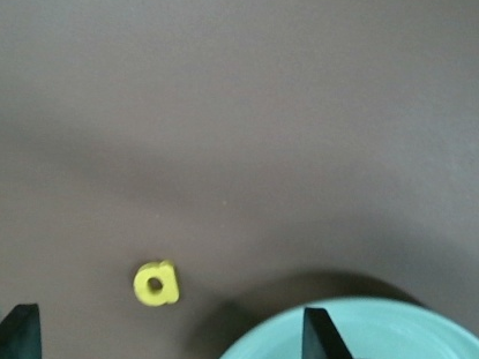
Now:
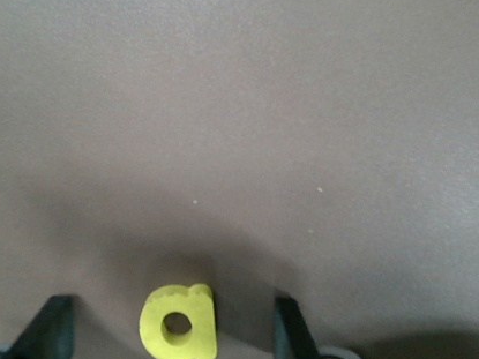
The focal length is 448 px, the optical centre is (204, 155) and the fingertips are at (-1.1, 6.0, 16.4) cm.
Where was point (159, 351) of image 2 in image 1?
[145, 299]
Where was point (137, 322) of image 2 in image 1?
[132, 284]
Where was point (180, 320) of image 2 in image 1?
[156, 281]
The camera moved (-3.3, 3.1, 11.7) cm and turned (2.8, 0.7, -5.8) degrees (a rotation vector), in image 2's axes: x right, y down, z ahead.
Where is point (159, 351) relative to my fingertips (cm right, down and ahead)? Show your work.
Match in image 1: (145, 299)
Lens distortion: small
Corrected for the turn = (145, 299) rotated by (-2.8, -0.7, 5.8) degrees = (123, 317)
Shift in x = 123 - 159 = -36 px
Pixels from centre = 123 - 204 = -81 px
Depth = (focal length × move right - pixels from centre × move ahead) / shift = (448 × (-3.3) - (-81) × 11.7) / (-36) = (-1478.4 - (-947.7)) / (-36) = -530.7 / (-36) = 14.7 cm
Right of the camera = (x - centre x) × depth / focal length = (159 - 204) × 14.7 / 448 = -1.5 cm
Down from the camera = (y - centre y) × depth / focal length = (351 - 155) × 14.7 / 448 = 6.4 cm
Offset = (right, down, depth) - fingertips = (-1.5, 6.4, 14.7) - (-1.1, 6.0, 16.4) = (-0.4, 0.4, -1.7) cm
Is that point where the fingertips would close? yes
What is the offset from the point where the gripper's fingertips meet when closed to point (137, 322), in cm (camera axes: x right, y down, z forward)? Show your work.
Match in image 1: (132, 284)
Lens distortion: small
Corrected for the turn = (132, 284) rotated by (-2.8, -0.7, 5.8) degrees = (111, 300)
Shift in x = 111 - 137 = -26 px
Pixels from centre = 111 - 204 = -93 px
Depth = (focal length × move right - pixels from centre × move ahead) / shift = (448 × (-3.3) - (-93) × 11.7) / (-26) = (-1478.4 - (-1088.1)) / (-26) = -390.3 / (-26) = 15.0 cm
Right of the camera = (x - centre x) × depth / focal length = (137 - 204) × 15.0 / 448 = -2.2 cm
Down from the camera = (y - centre y) × depth / focal length = (322 - 155) × 15.0 / 448 = 5.6 cm
Offset = (right, down, depth) - fingertips = (-2.2, 5.6, 15.0) - (-1.1, 6.0, 16.4) = (-1.1, -0.4, -1.4) cm
Is that point where the fingertips would close? yes
